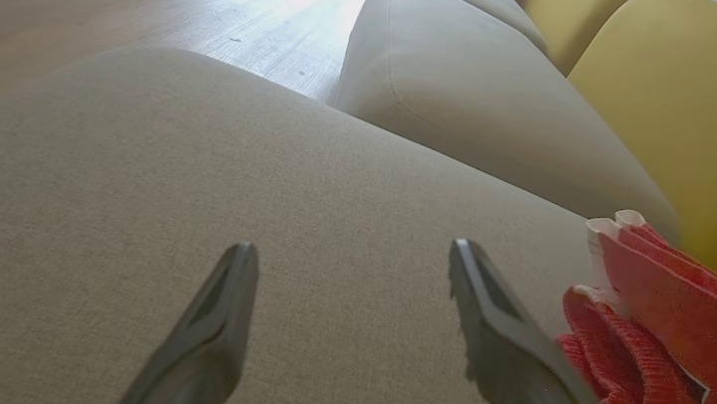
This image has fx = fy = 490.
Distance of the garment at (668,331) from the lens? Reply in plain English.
Measured from the camera, the garment at (668,331) is 21.2 cm away.
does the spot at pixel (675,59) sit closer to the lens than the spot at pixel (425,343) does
no
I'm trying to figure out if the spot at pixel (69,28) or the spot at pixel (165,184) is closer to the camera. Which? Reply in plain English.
Between the spot at pixel (165,184) and the spot at pixel (69,28), the nearer to the camera turns out to be the spot at pixel (165,184).
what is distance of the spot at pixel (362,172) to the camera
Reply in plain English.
The spot at pixel (362,172) is at a depth of 38.6 cm.
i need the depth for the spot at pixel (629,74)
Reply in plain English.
The spot at pixel (629,74) has a depth from the camera of 120.9 cm.
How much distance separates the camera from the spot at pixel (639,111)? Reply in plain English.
Relative to the camera, the spot at pixel (639,111) sits at a depth of 109.6 cm.
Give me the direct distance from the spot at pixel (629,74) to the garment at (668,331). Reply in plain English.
In the real scene, the spot at pixel (629,74) and the garment at (668,331) are separated by 119.6 cm, point to point.
